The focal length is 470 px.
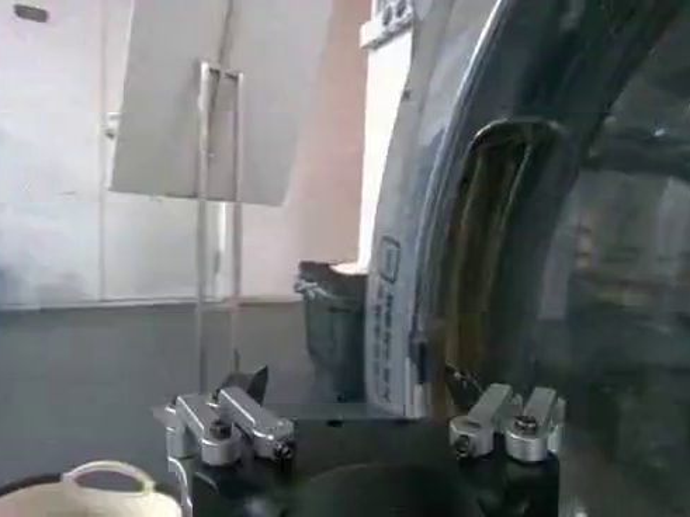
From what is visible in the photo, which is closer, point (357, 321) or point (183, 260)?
point (357, 321)

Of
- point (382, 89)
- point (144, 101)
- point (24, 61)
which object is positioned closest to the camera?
point (144, 101)

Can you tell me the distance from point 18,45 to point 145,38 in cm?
239.4

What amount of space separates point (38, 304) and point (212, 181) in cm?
228.1

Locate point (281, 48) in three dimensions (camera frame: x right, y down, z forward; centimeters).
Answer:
(-17.2, -56.7, 126.3)

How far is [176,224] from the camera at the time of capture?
3164 mm

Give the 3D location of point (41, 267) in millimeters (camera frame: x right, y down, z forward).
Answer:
(-1882, 57, 2835)

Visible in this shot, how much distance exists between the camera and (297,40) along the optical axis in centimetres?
128.5

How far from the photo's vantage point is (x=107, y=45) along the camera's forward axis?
2.927 metres

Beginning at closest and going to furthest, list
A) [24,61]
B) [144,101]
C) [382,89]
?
[144,101], [382,89], [24,61]

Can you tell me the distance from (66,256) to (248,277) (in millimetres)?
1143

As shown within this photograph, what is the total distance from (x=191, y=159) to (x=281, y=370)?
2.794 ft

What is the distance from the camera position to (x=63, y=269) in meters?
2.886

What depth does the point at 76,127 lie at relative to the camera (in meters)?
2.879

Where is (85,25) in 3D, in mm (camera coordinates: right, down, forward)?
(-1614, -1440, 2865)

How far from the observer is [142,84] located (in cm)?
104.5

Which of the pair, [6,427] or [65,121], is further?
[65,121]

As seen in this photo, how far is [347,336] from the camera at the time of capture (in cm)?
143.7

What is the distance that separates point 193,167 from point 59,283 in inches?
88.08

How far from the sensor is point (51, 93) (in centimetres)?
281.0

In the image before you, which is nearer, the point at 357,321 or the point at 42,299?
the point at 357,321

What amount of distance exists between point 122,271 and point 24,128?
102.3 cm

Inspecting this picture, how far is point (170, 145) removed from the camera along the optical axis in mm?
1132
